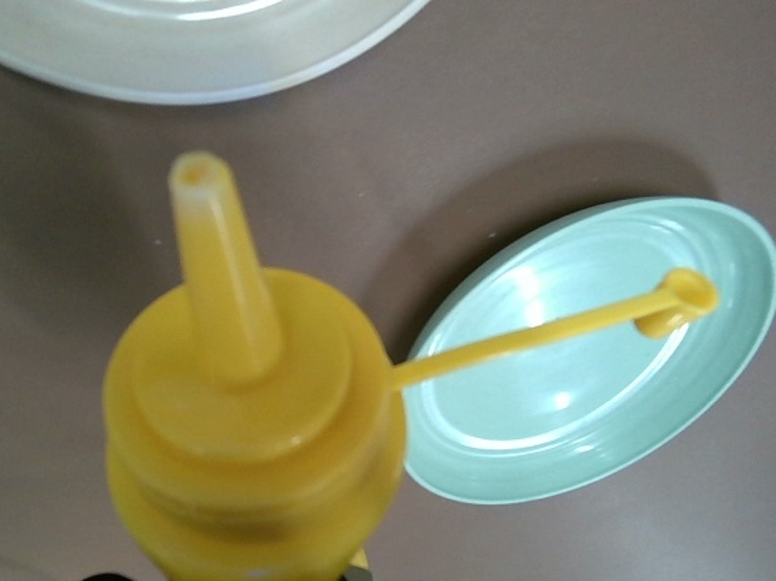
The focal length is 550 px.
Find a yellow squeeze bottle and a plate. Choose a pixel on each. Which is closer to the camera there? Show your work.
Yellow squeeze bottle: pixel (254, 410), depth ≈ 9.3 cm
Plate: pixel (535, 424), depth ≈ 32.6 cm
Compare the depths: 9.3 < 32.6
Closer: yellow squeeze bottle
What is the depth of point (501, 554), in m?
0.440
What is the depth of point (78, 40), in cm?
15.0
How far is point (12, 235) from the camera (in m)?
0.197
